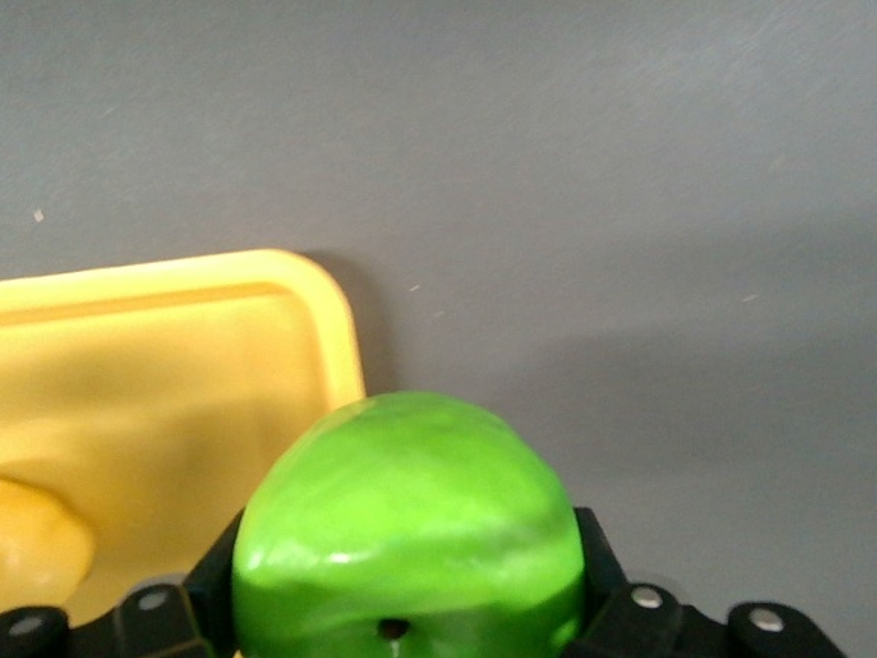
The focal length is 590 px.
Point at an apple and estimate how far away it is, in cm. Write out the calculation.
Position in the image: (411, 546)
Edge pixels: (236, 541), (581, 541)
Span in pixels = 581 − 236 = 345 px
Actual span ≈ 7.7 cm
Distance from the camera = focal length × actual span ÷ span in pixels = 590 × 7.7 ÷ 345 = 13.2 cm
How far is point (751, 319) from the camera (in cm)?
29.0
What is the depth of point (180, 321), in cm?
28.4
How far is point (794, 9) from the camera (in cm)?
25.9
